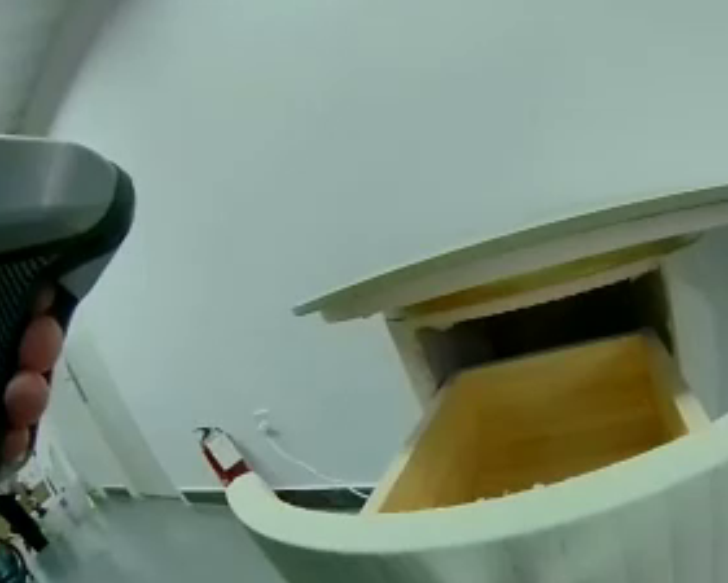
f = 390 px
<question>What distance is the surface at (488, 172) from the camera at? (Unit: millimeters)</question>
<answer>Estimated at 851 mm.</answer>
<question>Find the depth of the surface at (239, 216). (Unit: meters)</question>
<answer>I'd estimate 1.324 m.</answer>
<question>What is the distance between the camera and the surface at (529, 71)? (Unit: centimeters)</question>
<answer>Maybe 76.0 cm.</answer>
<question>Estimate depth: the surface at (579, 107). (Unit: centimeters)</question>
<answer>That's 71.5 cm.</answer>
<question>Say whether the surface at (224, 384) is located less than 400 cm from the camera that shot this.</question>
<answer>yes</answer>
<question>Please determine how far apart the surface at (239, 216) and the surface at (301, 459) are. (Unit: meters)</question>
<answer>The distance is about 0.876 m.</answer>
